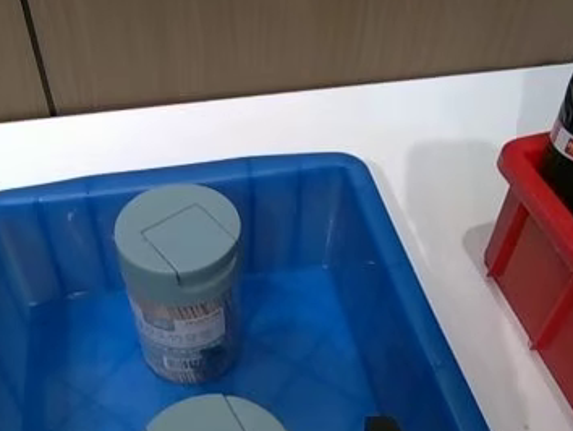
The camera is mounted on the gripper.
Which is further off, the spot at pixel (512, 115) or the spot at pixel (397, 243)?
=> I'd go with the spot at pixel (512, 115).
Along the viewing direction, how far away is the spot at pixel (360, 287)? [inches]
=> 11.3 inches or so.
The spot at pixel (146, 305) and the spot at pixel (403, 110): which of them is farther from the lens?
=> The spot at pixel (403, 110) is further.
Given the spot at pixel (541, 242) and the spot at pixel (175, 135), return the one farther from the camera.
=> That would be the spot at pixel (175, 135).
